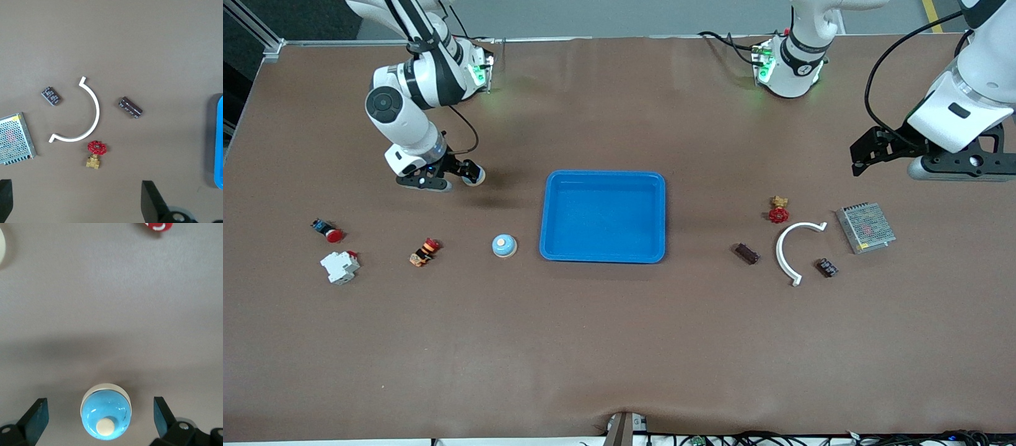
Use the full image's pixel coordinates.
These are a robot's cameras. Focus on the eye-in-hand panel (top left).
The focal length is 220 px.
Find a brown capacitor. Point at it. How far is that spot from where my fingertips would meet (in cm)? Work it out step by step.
Where the fingertips would meet: pixel (76, 192), depth ≈ 16.4 cm
Brown capacitor: pixel (130, 108), depth ≈ 57.3 cm
Forward = object depth − fingertip depth = 57.3 − 16.4 = 40.9 cm
Right of the fingertips ≈ 11.6 cm
Down from the fingertips ≈ -6.6 cm
Distance = √(forward² + right² + down²) = √(40.9² + 11.6² + (-6.6)²) = 43.0 cm
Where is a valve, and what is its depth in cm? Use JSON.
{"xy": [95, 153], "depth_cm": 57.7}
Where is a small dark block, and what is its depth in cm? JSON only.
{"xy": [51, 95], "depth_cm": 57.7}
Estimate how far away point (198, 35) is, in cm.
56.8
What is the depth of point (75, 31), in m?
0.58
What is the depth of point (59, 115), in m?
0.61
